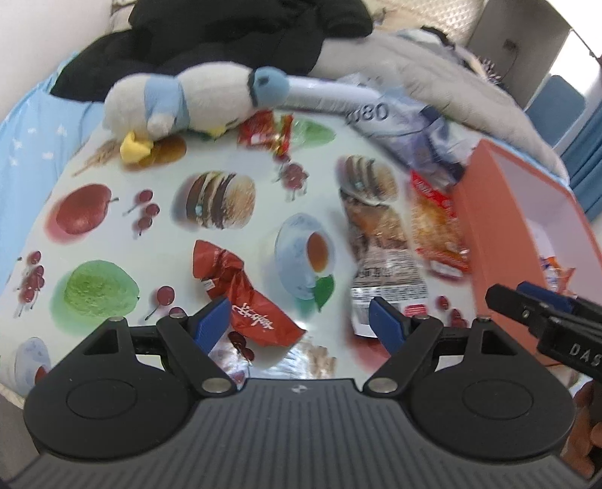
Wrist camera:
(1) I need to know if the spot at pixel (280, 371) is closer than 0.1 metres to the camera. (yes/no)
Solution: no
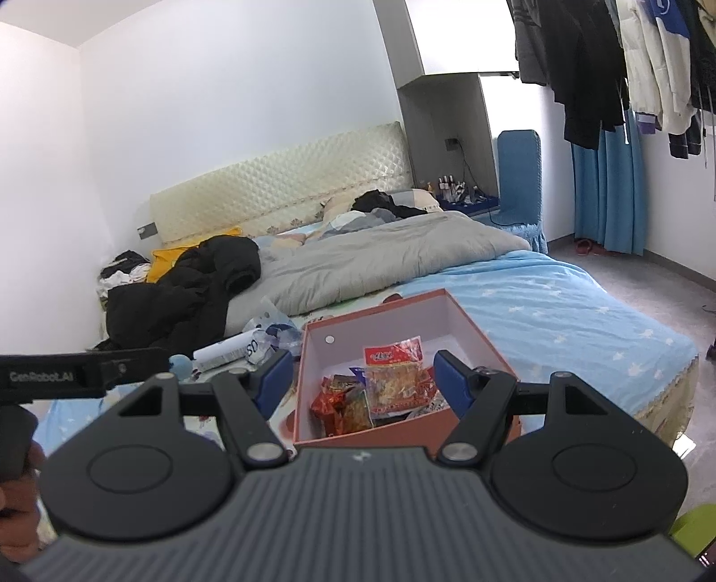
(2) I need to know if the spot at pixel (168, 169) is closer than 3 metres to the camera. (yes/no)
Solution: yes
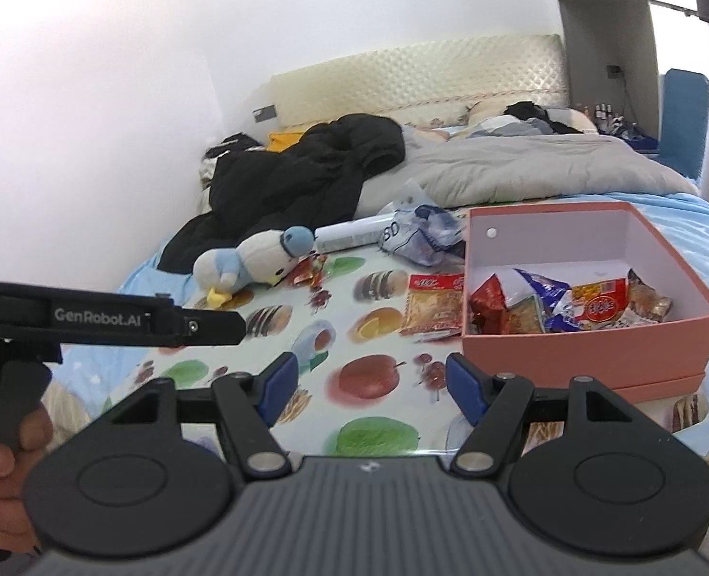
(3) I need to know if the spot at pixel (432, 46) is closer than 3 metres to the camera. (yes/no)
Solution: yes
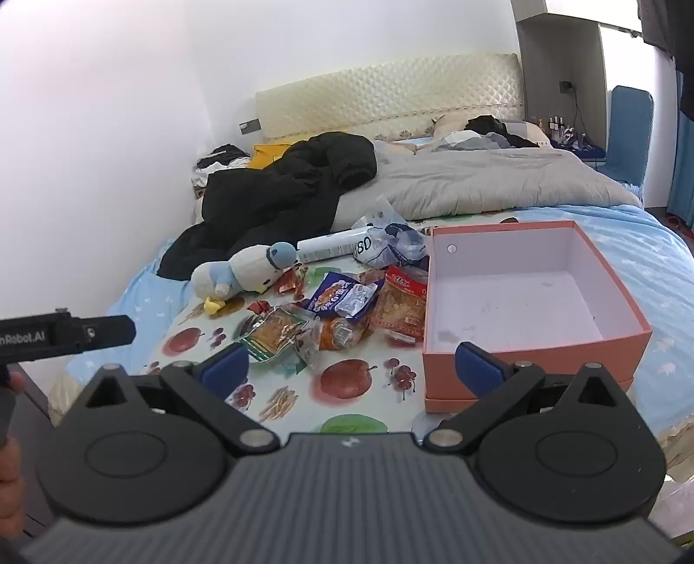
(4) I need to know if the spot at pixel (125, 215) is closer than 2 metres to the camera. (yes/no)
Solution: yes
